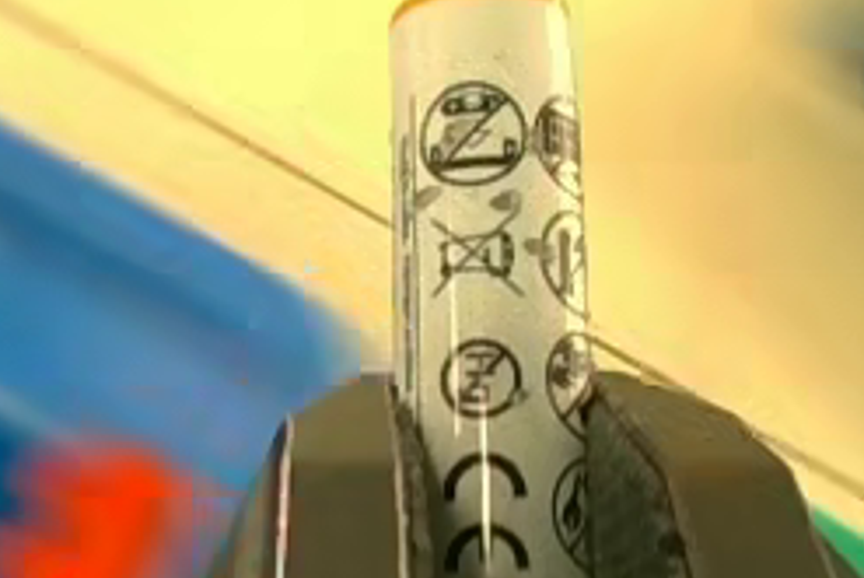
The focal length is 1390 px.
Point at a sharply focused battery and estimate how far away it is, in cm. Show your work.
Pixel: (484, 303)
Endpoints: (392, 318), (584, 313)
Span in the image = √((584 − 392)² + (318 − 313)²) = 192 px
Real span ≈ 1.4 cm
Distance = focal length × real span / span in the image = 1390 × 1.4 / 192 = 10.1 cm
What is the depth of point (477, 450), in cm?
9.5
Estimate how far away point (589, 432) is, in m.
0.094
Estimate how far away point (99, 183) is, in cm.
20.5
